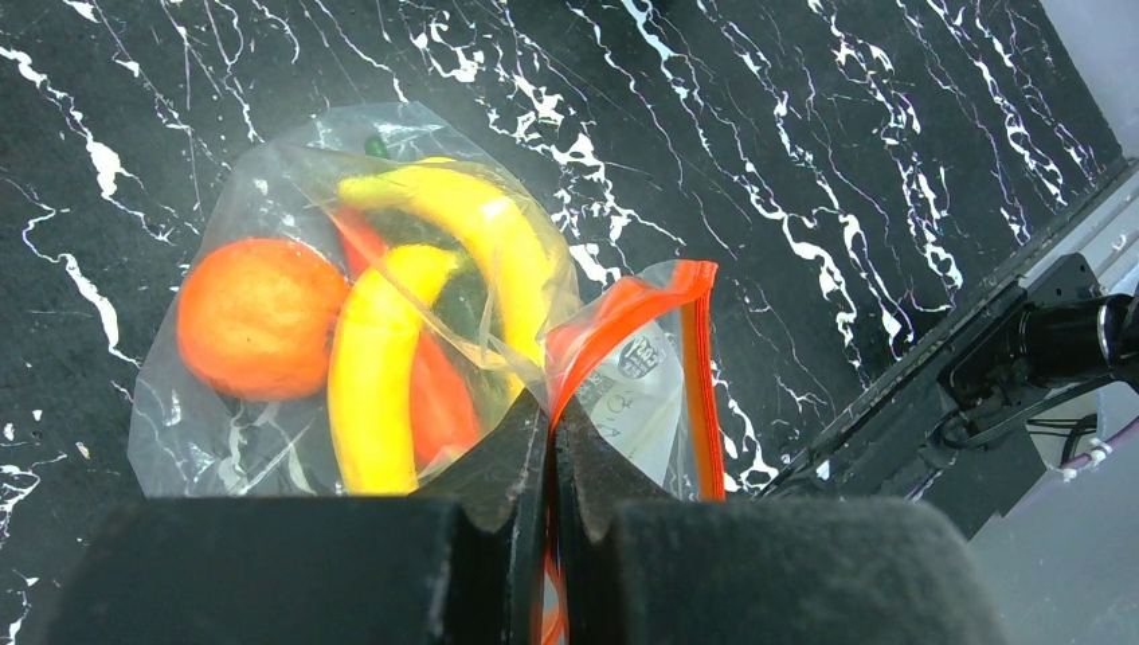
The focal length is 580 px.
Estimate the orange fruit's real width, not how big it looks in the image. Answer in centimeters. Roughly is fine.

6

